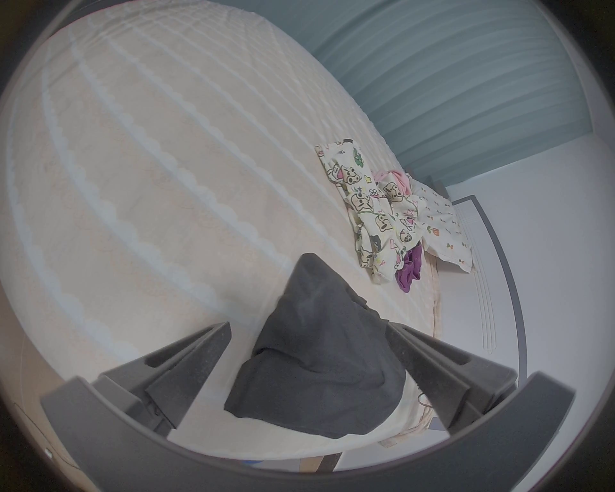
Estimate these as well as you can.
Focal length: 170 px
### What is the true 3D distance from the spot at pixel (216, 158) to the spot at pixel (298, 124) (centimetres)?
21.9 cm

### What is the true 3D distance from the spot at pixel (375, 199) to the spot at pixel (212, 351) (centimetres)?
35.2 cm

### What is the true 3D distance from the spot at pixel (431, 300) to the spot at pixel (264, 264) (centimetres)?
91.9 cm

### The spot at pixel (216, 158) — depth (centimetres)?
16.7 cm

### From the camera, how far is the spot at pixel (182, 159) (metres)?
0.139 m

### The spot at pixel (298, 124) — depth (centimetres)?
29.9 cm

